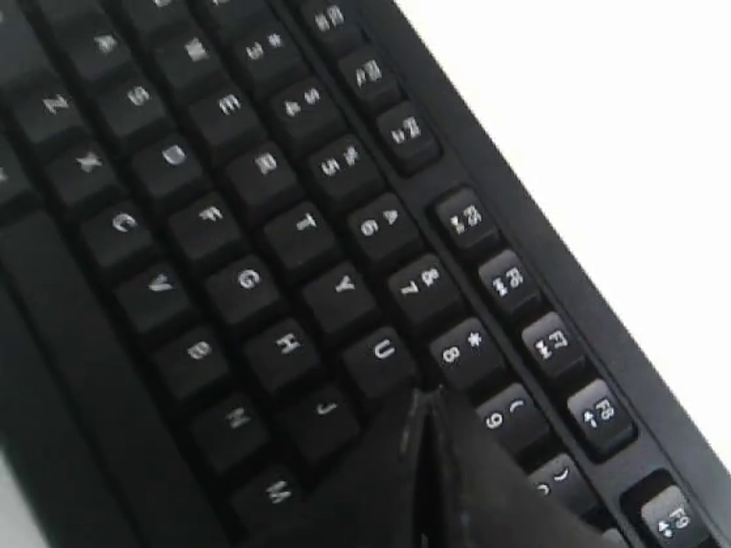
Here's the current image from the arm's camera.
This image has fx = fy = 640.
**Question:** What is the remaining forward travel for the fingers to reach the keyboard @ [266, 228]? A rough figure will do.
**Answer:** 55 mm

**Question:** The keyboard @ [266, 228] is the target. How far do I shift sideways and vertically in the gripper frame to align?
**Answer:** 38 mm left / 32 mm up

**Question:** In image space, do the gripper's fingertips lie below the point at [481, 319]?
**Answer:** yes

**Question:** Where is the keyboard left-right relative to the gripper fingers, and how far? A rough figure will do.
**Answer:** 38 mm left

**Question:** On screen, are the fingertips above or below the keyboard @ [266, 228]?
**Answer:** below

